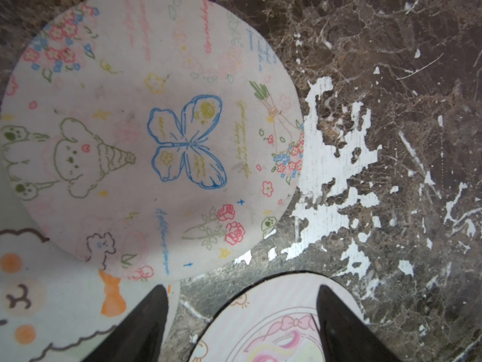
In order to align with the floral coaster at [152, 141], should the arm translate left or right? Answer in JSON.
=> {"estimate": "left"}
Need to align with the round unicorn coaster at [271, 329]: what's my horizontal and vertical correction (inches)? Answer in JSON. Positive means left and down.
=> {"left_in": -0.9, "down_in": 3.5}
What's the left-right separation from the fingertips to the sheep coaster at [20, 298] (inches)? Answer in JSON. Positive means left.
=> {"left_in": 5.0}
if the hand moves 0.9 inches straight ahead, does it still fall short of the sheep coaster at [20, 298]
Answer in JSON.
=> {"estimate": false}
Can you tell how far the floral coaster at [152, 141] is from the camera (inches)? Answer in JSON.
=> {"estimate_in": 5.0}
